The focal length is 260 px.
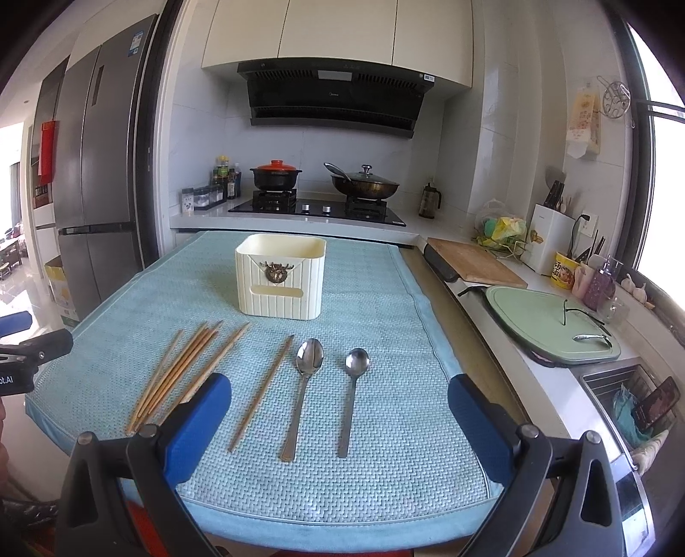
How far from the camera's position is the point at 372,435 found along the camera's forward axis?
29.0 centimetres

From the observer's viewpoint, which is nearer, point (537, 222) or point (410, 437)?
point (410, 437)

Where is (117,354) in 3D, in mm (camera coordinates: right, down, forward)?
(-384, 101, 327)

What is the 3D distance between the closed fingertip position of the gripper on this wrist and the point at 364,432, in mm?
213

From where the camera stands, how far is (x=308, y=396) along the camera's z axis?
33.9 centimetres

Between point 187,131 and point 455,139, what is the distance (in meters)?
1.285

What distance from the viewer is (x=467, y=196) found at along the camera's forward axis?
983 millimetres

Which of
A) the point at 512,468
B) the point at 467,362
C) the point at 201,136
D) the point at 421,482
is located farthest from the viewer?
the point at 201,136

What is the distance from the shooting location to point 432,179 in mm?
1372

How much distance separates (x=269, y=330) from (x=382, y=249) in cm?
58.8

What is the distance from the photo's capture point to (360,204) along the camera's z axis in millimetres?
1137

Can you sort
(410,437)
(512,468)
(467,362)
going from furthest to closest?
(467,362), (410,437), (512,468)

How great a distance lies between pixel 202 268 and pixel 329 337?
0.429 meters

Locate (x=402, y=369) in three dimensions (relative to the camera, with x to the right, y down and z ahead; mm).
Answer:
(102, 116, 398)

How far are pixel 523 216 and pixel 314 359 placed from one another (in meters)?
0.981

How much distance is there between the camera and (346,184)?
1064 mm

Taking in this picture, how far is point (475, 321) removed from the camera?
0.501 metres

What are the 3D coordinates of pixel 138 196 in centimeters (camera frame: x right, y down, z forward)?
(-82.8, -41.7, 79.7)

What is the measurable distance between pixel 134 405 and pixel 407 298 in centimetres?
58.5

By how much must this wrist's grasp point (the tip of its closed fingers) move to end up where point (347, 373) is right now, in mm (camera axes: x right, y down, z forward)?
(13, 80, 256)

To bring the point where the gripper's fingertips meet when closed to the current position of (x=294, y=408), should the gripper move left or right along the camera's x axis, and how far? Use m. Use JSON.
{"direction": "left", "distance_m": 0.058}

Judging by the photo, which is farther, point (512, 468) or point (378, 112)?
point (378, 112)

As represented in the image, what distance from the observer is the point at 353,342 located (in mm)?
457

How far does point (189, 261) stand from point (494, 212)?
113.2 centimetres

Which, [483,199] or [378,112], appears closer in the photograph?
[483,199]

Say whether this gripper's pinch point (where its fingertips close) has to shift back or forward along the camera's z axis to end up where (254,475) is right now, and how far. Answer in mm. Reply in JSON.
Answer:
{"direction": "forward", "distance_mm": 94}

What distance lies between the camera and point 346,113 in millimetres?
1122
